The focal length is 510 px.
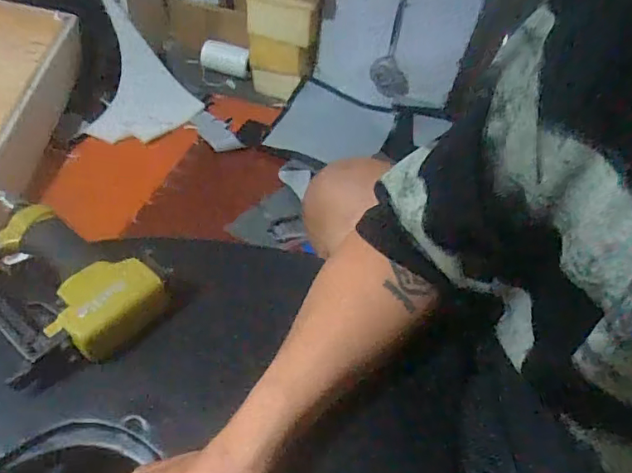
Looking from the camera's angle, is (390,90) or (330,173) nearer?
(330,173)

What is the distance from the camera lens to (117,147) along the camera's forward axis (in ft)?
3.58

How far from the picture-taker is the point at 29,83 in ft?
3.21

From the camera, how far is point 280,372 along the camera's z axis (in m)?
0.35

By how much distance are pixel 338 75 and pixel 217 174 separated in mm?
477

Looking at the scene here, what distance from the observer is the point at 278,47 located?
4.006ft

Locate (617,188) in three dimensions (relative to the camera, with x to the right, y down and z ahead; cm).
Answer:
(14.9, -2.4, 26.2)

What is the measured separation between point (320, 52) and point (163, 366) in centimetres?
104.8

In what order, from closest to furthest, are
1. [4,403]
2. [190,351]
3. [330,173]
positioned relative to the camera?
1. [4,403]
2. [190,351]
3. [330,173]

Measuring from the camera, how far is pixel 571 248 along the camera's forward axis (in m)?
0.29

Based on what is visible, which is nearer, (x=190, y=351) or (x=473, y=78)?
(x=190, y=351)

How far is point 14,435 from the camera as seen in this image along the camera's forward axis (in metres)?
0.37

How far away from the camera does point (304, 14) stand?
3.797ft

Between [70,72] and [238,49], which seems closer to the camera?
[70,72]

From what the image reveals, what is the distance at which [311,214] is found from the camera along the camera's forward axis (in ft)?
2.02

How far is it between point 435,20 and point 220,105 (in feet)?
1.79

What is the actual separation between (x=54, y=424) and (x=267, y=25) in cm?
100.5

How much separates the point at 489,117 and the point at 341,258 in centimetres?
15.4

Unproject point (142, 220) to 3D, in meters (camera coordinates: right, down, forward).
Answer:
(-0.348, -0.032, 1.013)

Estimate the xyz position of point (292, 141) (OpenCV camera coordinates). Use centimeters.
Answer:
(-5.7, -22.8, 123.3)

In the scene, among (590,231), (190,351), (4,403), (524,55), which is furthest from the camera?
(190,351)

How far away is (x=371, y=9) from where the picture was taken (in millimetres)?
1284

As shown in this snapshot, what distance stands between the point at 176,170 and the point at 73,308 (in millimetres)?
697
